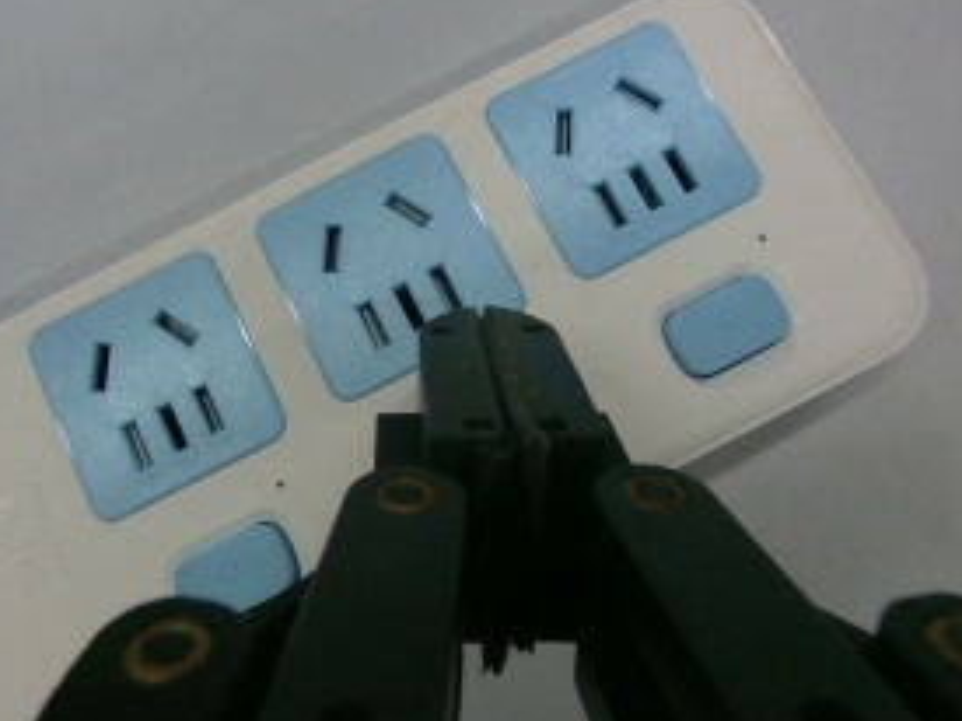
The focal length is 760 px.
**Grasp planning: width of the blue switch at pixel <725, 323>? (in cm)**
roughly 1.2cm

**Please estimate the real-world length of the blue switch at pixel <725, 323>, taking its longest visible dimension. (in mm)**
roughly 18mm

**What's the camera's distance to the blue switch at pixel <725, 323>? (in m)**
roughly 0.116m

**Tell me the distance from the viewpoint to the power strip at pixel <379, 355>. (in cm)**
roughly 12.0cm

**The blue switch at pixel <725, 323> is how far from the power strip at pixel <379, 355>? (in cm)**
roughly 5.3cm

